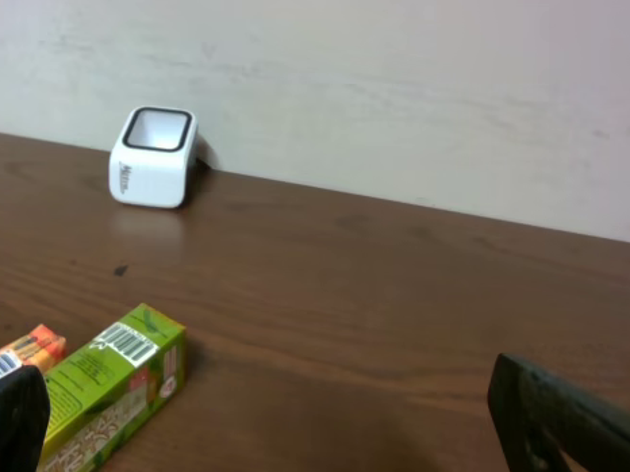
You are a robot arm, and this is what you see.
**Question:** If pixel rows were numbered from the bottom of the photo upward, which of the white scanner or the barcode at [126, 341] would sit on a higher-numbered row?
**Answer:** the white scanner

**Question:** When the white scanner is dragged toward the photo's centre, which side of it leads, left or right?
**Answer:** right

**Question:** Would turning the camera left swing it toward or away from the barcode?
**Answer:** toward

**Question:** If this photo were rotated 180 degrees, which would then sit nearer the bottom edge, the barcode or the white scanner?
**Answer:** the white scanner

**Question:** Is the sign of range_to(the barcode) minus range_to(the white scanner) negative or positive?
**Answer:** negative

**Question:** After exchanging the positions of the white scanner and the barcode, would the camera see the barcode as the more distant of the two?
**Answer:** yes

